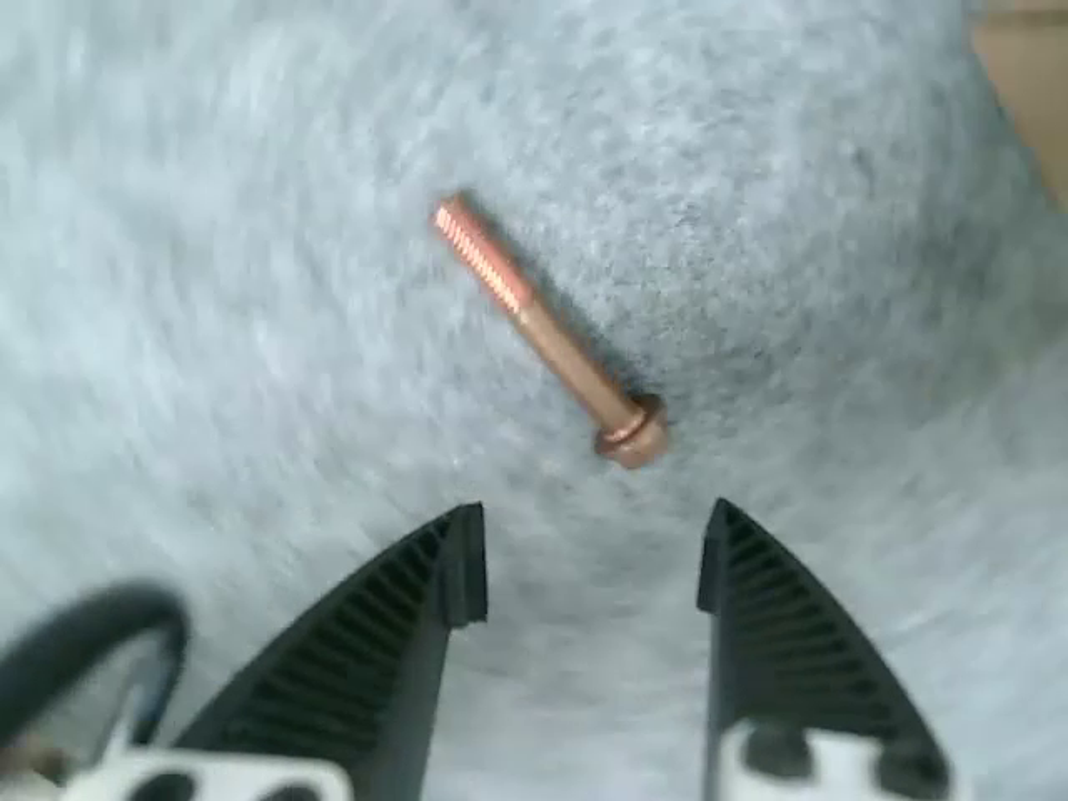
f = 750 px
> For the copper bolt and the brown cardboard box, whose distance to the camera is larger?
Of the two, the copper bolt and the brown cardboard box, the farther is the copper bolt.
